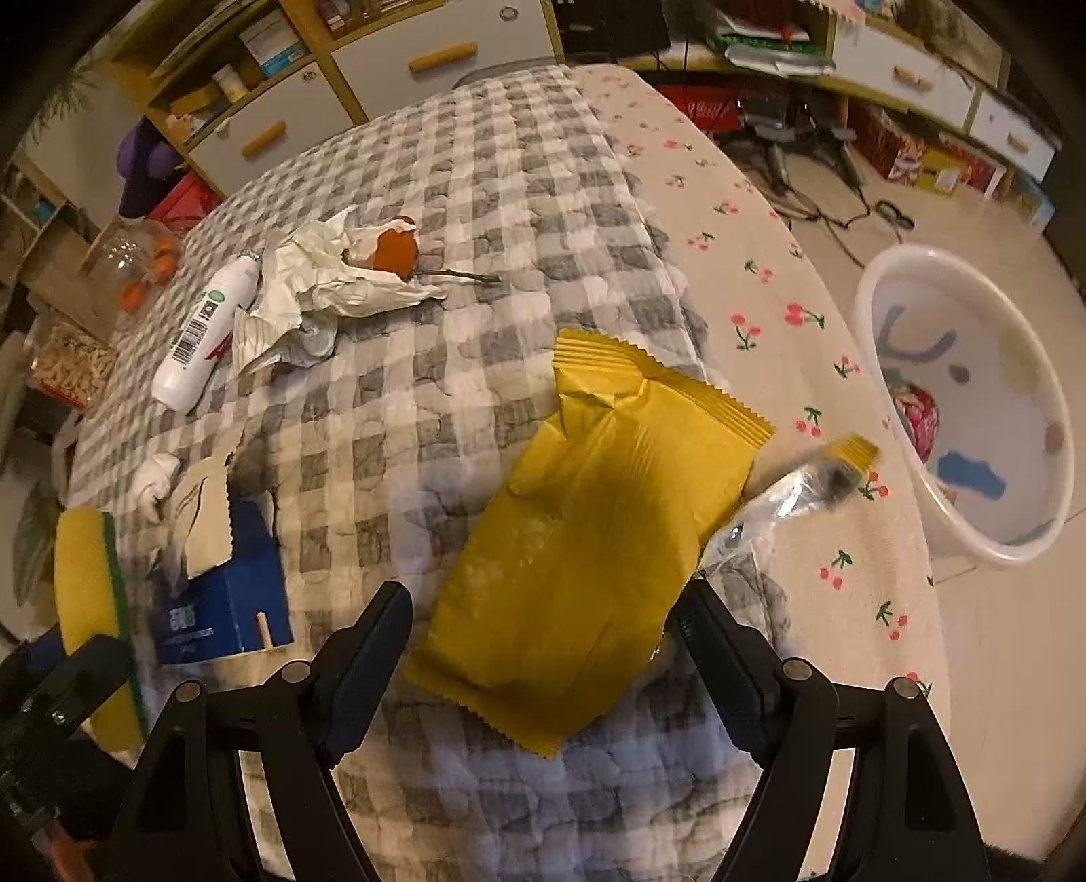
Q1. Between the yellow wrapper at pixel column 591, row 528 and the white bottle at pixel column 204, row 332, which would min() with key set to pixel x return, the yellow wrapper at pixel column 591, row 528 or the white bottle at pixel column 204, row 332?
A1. the white bottle

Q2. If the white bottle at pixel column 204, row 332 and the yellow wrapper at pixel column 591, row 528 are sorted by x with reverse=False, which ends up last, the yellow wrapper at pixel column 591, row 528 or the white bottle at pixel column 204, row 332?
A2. the yellow wrapper

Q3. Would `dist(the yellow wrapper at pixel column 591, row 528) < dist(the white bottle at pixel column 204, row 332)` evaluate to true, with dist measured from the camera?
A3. yes

